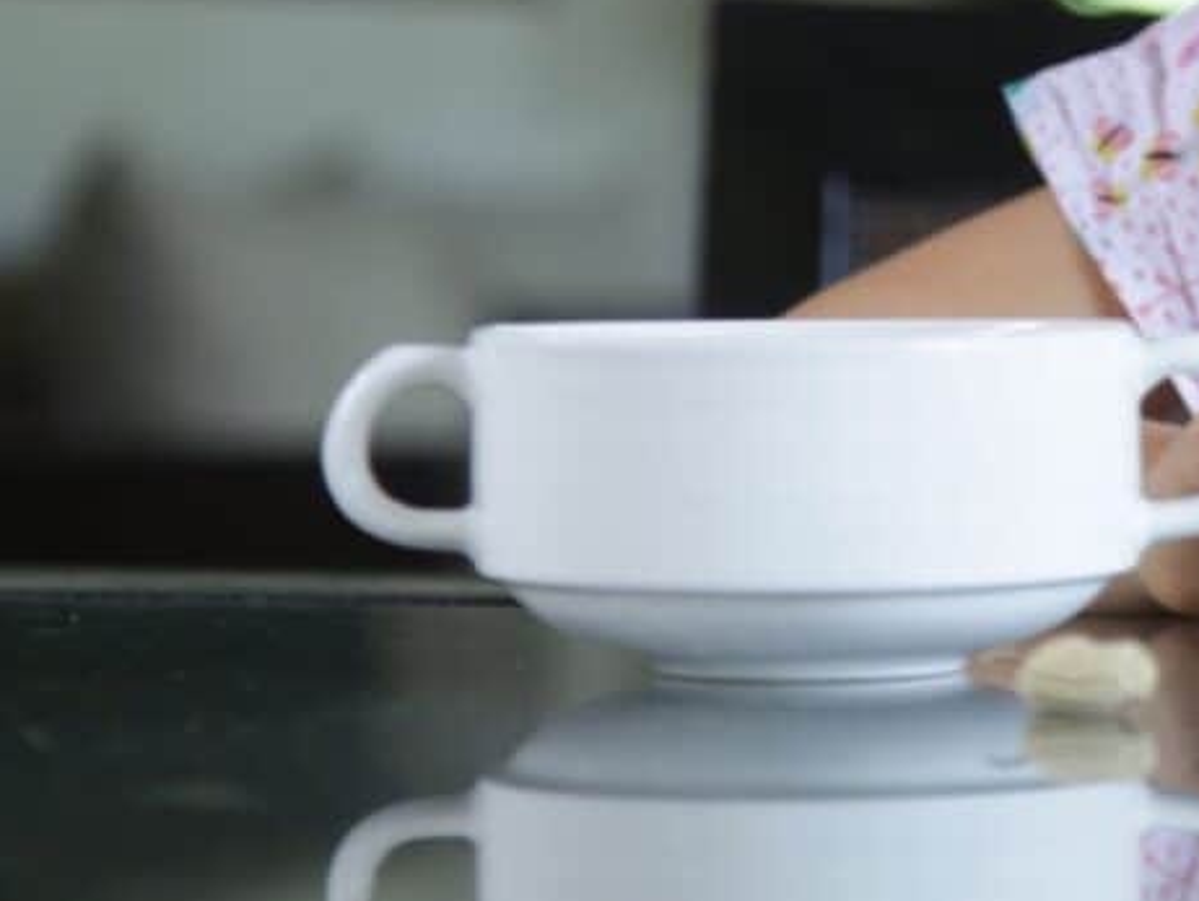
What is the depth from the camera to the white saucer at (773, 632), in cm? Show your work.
Edges: (511, 591), (1109, 580)
Physical size across the view ≈ 9.2 cm
Size in the image = √((1109 - 511)² + (591 - 580)²) = 598 px
Focal length ≈ 5600 px
Distance = focal length × physical size / size in the image = 5600 × 9.2 / 598 = 86.2 cm
